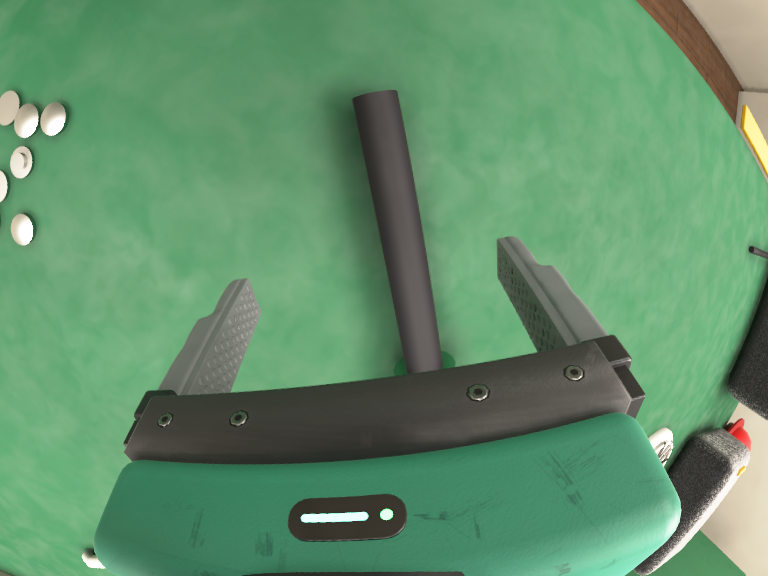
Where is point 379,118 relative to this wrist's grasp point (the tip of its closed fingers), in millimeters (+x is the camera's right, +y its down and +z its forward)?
(2, -105, 63)

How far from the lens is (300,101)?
242 mm

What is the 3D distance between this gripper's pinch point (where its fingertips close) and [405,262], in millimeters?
103

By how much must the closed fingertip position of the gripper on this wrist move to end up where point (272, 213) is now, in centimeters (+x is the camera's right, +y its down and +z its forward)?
(-7.7, -5.0, 10.0)

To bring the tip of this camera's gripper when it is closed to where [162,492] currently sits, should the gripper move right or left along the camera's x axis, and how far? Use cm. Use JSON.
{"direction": "left", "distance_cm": 3.8}

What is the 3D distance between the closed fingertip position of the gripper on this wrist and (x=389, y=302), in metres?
0.15

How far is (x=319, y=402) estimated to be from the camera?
0.07 meters

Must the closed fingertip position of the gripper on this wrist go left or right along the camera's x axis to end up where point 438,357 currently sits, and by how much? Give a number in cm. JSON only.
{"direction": "right", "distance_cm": 5.0}

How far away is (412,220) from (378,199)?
2.8cm

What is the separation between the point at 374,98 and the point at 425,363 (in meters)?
0.20

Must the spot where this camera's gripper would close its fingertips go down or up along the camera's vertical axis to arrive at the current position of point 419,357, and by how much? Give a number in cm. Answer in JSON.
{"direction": "down", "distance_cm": 6.0}

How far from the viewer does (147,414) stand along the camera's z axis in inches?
3.02

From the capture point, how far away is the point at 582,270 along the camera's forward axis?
0.37 metres

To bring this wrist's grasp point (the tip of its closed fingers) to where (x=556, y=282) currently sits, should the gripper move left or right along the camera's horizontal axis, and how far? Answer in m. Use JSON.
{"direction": "right", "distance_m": 0.064}

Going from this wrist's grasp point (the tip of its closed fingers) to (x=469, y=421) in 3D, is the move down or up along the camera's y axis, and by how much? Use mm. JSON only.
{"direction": "down", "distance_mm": 29}

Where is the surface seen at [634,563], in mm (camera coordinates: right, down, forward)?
(44, 48, 43)

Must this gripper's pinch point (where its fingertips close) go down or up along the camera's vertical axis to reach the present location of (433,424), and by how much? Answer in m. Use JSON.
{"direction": "down", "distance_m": 0.030}

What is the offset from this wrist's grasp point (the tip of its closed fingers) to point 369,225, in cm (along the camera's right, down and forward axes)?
(-0.6, -4.4, 12.4)

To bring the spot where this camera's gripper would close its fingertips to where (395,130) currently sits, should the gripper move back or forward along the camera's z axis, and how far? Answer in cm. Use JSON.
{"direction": "forward", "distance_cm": 6.9}

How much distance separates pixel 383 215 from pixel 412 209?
0.067 ft
